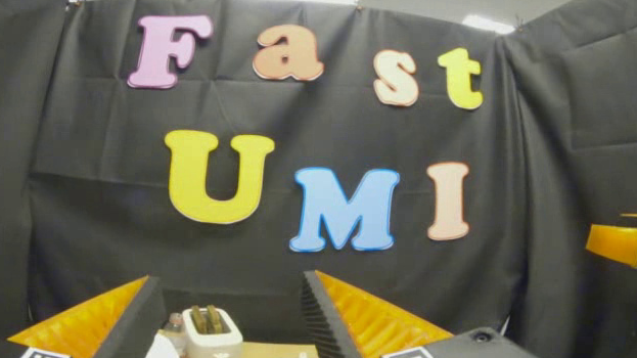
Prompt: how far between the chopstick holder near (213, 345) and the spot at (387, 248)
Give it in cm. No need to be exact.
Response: 33 centimeters

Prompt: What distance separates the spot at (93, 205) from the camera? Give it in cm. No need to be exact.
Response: 45 centimeters

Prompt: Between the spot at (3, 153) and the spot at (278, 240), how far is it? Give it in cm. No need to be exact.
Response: 50 centimeters

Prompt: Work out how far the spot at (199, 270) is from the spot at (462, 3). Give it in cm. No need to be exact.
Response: 180 centimeters

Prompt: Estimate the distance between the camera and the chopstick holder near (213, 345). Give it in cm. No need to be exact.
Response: 34 centimeters

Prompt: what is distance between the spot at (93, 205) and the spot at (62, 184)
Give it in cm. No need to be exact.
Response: 7 centimeters

